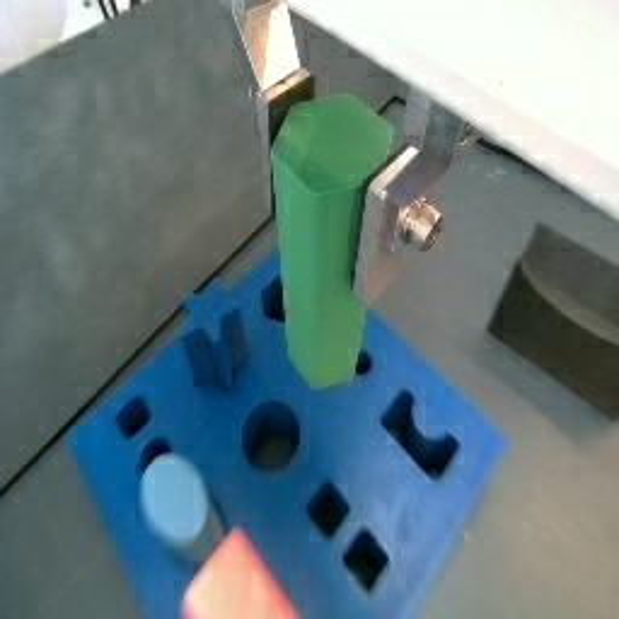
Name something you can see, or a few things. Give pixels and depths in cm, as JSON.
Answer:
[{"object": "board", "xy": [460, 448], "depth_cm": 26.6}]

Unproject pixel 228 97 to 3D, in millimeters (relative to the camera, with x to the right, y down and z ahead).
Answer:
(-83, -180, 423)

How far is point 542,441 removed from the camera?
318 millimetres

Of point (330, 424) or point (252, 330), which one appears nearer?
point (330, 424)

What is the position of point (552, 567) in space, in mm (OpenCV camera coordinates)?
(182, 139, 273)

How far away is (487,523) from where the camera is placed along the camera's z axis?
28.8cm

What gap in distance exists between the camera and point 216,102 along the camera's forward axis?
0.415 metres

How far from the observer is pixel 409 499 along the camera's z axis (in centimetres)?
25.0

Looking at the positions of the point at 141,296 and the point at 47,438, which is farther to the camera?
the point at 141,296

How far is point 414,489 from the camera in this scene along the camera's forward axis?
9.96 inches

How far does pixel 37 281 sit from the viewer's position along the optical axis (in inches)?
12.65

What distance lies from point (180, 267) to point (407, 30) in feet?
1.140

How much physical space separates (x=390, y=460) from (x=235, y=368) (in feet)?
0.421

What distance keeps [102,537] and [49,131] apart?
26.1 cm

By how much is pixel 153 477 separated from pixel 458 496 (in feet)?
0.630

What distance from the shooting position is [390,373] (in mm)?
296

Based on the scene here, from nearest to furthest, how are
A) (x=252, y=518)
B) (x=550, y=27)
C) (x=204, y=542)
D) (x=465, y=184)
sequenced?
(x=550, y=27) → (x=204, y=542) → (x=252, y=518) → (x=465, y=184)

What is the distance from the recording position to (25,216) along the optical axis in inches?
12.50
